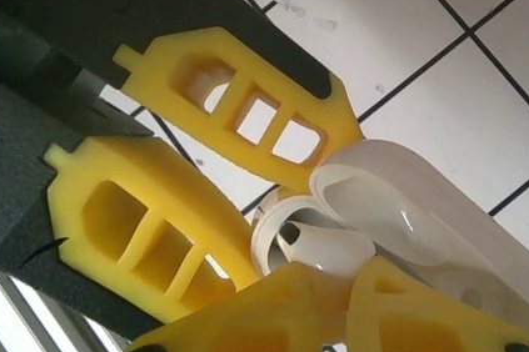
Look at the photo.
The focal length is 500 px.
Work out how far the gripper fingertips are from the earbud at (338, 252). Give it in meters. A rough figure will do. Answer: ~0.01 meters
